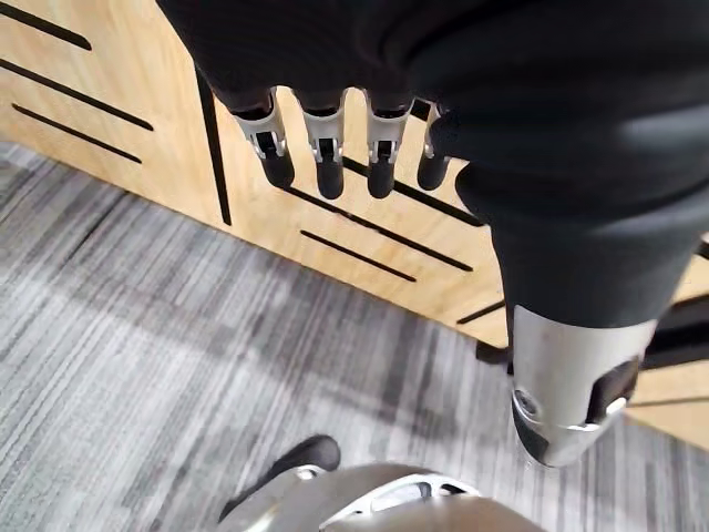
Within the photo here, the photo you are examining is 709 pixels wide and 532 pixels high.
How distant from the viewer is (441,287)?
553 millimetres

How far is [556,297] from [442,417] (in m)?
0.67

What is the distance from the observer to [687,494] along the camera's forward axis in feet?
2.64

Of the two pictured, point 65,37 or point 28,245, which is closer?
point 65,37

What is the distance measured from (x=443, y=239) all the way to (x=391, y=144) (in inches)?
12.57

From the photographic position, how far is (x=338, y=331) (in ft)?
2.18

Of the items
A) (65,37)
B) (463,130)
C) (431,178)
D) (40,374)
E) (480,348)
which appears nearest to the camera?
(463,130)

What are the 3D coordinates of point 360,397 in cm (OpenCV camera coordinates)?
(-0.6, 22.9, 63.3)

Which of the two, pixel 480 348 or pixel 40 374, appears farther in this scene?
pixel 480 348

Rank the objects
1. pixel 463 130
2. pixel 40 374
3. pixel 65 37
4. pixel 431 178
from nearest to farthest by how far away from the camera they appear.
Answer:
pixel 463 130
pixel 431 178
pixel 65 37
pixel 40 374

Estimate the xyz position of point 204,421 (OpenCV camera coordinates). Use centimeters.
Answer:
(-26.0, 23.7, 54.7)

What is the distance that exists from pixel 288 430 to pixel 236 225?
0.37 m

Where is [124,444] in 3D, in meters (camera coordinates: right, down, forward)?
(-0.369, 0.260, 0.516)

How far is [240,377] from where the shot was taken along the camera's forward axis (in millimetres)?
583

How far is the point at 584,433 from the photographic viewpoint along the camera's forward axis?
10.1 centimetres

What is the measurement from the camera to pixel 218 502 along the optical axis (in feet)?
1.71

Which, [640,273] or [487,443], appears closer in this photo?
[640,273]

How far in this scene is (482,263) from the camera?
469 millimetres

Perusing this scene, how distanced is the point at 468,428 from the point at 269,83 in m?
0.74

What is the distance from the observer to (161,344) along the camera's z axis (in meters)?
0.57

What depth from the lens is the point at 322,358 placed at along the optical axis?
637 millimetres

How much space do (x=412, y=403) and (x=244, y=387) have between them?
0.32 metres

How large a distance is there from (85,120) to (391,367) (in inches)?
25.23
